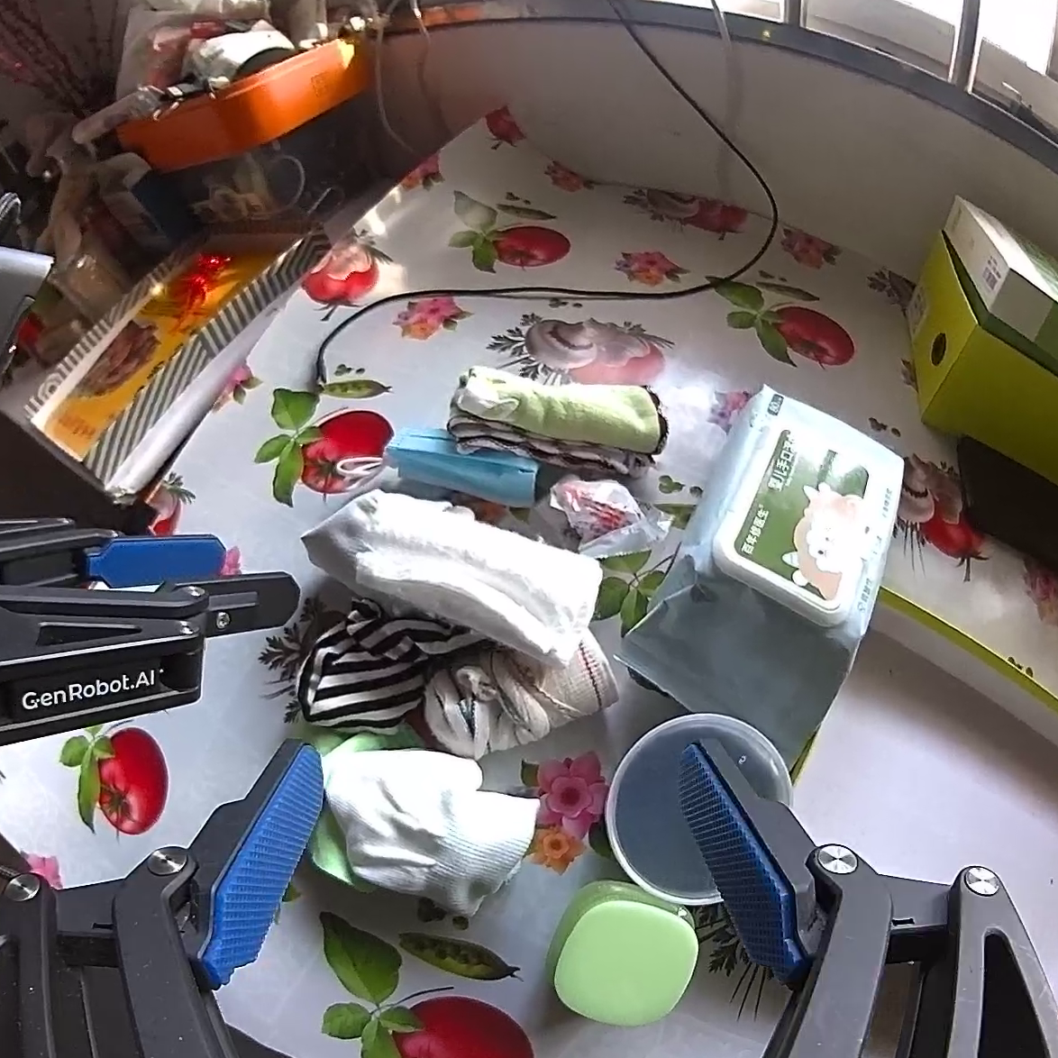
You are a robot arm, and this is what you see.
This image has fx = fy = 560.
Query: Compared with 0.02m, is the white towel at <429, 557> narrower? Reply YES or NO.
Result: NO
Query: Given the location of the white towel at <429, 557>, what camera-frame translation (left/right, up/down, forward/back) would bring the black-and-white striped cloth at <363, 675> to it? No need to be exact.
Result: 0.03m to the right; 0.05m up; 0.02m back
